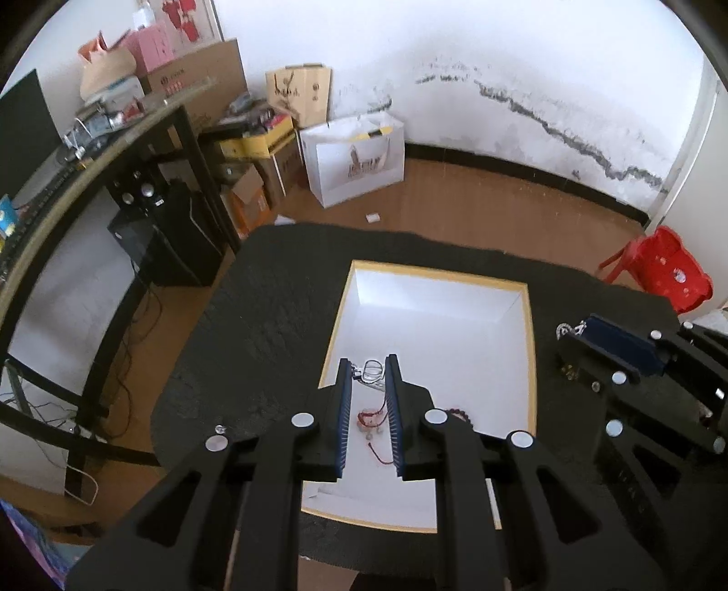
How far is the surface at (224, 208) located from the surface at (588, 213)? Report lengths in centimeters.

approximately 191.4 centimetres

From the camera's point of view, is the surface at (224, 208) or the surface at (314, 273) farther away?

the surface at (224, 208)

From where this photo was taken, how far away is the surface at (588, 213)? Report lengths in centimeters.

approximately 123.8 centimetres

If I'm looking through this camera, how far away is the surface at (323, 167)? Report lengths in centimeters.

approximately 107.6 centimetres

